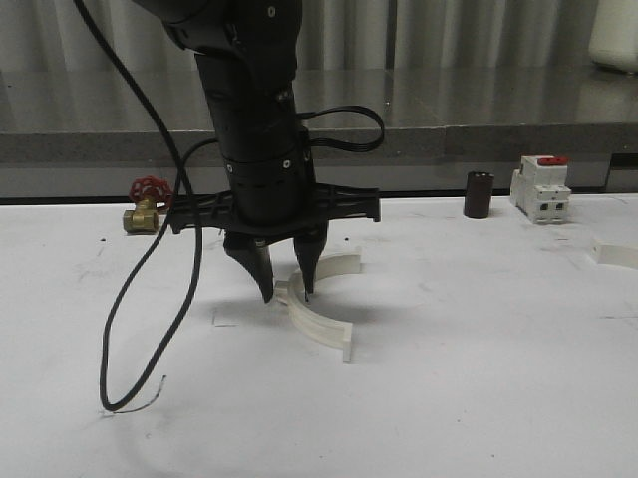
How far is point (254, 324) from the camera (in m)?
0.405
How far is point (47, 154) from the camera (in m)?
0.625
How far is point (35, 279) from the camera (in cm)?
47.5
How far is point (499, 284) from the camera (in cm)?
46.0
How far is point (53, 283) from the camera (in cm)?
47.0
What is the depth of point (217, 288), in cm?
46.0
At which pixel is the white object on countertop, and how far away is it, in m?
(614, 42), 1.011 m
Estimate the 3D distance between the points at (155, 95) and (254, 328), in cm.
102.8
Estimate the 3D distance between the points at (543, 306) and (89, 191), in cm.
57.2
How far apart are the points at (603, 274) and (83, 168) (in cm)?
62.5
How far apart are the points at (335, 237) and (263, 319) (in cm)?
17.7
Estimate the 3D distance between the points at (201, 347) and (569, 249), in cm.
39.0
